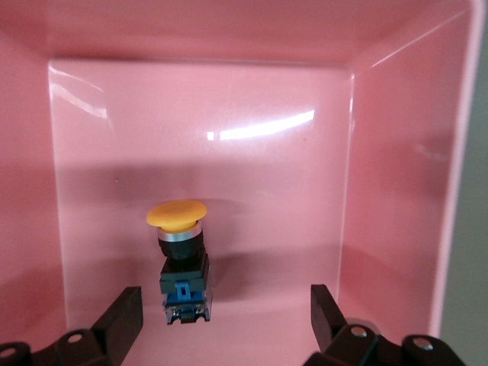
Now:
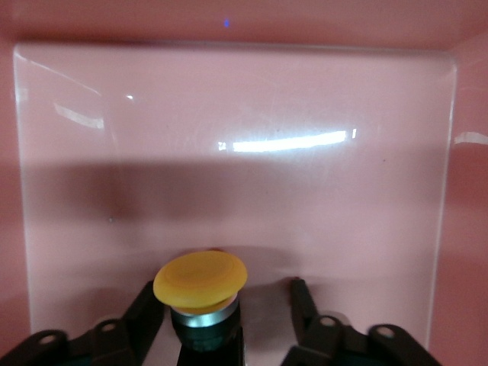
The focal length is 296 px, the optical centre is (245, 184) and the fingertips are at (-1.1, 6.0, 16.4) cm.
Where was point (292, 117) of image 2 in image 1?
[240, 109]
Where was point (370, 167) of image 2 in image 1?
[295, 144]
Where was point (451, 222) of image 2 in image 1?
[352, 182]
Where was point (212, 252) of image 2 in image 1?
[187, 201]
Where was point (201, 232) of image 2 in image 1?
[180, 189]
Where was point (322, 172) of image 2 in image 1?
[262, 147]
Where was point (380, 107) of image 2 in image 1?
[302, 103]
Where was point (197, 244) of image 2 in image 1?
[178, 197]
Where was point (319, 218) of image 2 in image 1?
[261, 179]
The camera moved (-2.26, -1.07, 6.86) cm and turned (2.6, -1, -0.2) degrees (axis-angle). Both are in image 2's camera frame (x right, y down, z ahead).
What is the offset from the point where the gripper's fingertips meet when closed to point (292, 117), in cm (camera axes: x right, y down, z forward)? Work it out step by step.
In image 1: (240, 109)
Lens distortion: small
Corrected for the turn = (240, 109) rotated by (-2.6, 1, 0.2) degrees = (245, 123)
Parallax in x = 245 − 292 = -47 px
Pixels from centre = 245 − 245 = 0 px
Depth = (focal length × move right − pixels from centre × move ahead) / parallax = (296 × (-2.26) − 0 × 6.86) / (-47) = (-668.96 − 0) / (-47) = -668.96 / (-47) = 14.2 cm
Right of the camera = (x − centre x) × depth / focal length = (292 − 245) × 14.2 / 296 = 2.3 cm
Down from the camera = (y − centre y) × depth / focal length = (117 − 184) × 14.2 / 296 = -3.2 cm
From the fingertips = (right, down, depth) − fingertips = (2.3, -3.2, 14.2) − (-1.1, 6.0, 16.4) = (3.4, -9.2, -2.2) cm
Between the fingers? no
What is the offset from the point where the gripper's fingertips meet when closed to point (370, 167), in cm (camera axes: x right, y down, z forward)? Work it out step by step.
In image 1: (295, 144)
Lens distortion: small
Corrected for the turn = (295, 144) rotated by (-2.6, 1, 0.2) degrees = (300, 158)
Parallax in x = 300 − 370 = -70 px
Pixels from centre = 300 − 245 = 55 px
Depth = (focal length × move right − pixels from centre × move ahead) / parallax = (296 × (-2.26) − 55 × 6.86) / (-70) = (-668.96 − 377.3) / (-70) = -1046.26 / (-70) = 14.9 cm
Right of the camera = (x − centre x) × depth / focal length = (370 − 245) × 14.9 / 296 = 6.3 cm
Down from the camera = (y − centre y) × depth / focal length = (167 − 184) × 14.9 / 296 = -0.9 cm
From the fingertips = (right, down, depth) − fingertips = (6.3, -0.9, 14.9) − (-1.1, 6.0, 16.4) = (7.4, -6.9, -1.5) cm
Between the fingers? no
